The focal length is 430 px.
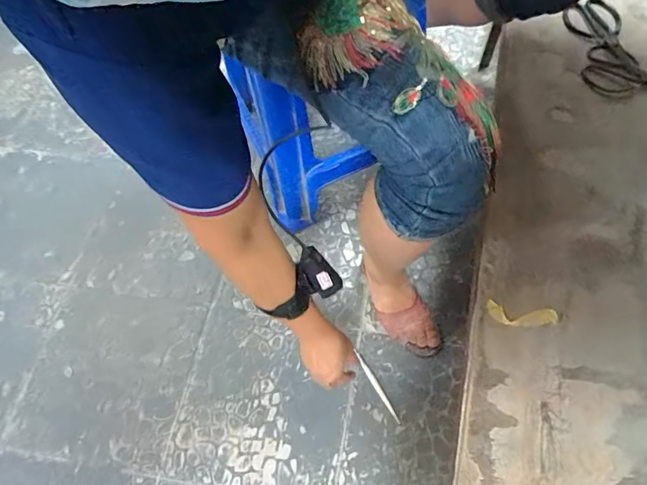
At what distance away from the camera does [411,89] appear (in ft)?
1.250

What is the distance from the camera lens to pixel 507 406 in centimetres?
50.0

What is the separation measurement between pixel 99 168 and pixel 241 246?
0.668 m

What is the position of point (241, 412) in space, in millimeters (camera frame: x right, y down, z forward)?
(-142, 299, 772)

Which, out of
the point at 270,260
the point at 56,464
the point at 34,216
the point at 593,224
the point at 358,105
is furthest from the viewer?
the point at 34,216

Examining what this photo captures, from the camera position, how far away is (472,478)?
474mm

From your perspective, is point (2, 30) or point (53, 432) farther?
point (2, 30)

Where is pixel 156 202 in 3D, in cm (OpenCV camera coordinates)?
(-35.0, -8.4, 94.3)

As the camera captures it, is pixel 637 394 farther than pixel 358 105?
Yes

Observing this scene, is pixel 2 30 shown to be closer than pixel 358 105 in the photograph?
No

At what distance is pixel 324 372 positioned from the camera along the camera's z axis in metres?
0.628

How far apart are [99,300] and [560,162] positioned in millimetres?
868

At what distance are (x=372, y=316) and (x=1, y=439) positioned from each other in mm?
673

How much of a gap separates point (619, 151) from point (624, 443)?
42.9 centimetres

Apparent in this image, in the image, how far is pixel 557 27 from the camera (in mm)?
740

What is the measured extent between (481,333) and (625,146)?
0.402 metres

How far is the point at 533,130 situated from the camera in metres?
0.664

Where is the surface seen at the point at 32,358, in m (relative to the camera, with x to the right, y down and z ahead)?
(-0.523, 0.209, 0.826)

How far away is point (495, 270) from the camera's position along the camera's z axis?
1.860 feet

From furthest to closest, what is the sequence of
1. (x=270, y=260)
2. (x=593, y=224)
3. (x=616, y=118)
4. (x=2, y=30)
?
(x=2, y=30), (x=616, y=118), (x=593, y=224), (x=270, y=260)

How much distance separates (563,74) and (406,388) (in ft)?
2.008

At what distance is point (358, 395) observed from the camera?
763 millimetres

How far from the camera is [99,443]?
0.779m
